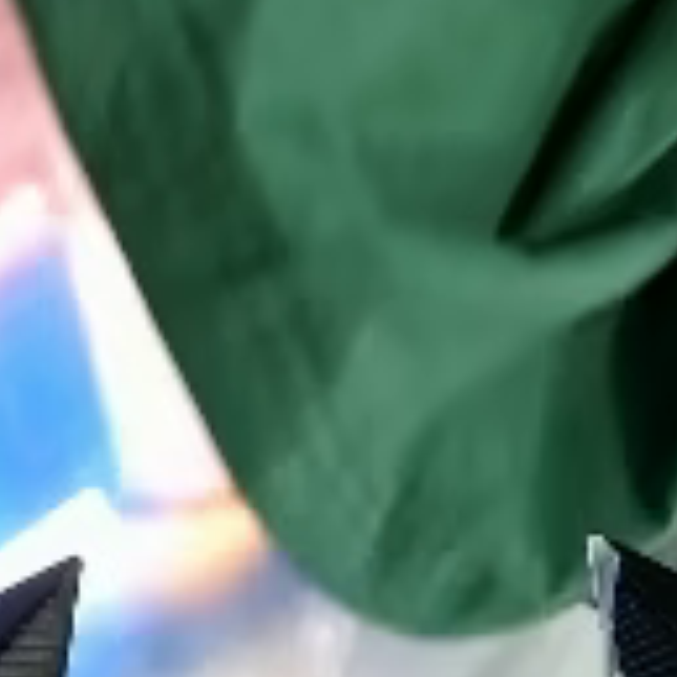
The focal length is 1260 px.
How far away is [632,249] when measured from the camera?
0.316m

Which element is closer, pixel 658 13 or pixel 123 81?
pixel 123 81

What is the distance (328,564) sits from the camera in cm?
29.7

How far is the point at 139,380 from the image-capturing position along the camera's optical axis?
23.6cm

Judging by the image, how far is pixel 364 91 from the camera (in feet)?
0.797

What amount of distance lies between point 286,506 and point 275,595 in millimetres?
27

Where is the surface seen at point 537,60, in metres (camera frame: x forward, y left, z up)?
(0.285, -0.044, 0.062)

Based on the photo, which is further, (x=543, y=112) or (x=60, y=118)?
(x=543, y=112)

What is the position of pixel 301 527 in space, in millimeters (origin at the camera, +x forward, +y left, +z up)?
(284, 8, -43)

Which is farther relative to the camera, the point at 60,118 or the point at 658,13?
the point at 658,13

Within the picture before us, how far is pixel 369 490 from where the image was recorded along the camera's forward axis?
0.296m

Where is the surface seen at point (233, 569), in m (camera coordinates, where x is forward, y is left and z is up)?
(0.275, 0.023, -0.051)

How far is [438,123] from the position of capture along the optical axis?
0.265 metres

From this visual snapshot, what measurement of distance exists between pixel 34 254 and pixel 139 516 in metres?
0.063

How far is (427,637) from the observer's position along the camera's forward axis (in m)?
0.343

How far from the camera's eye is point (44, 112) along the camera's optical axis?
20.2cm

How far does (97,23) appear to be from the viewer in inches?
7.70

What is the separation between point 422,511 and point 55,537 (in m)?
0.111

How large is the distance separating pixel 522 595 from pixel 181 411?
5.85 inches

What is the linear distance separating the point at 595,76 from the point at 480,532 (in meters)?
0.120

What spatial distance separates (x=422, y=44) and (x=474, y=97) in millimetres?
24
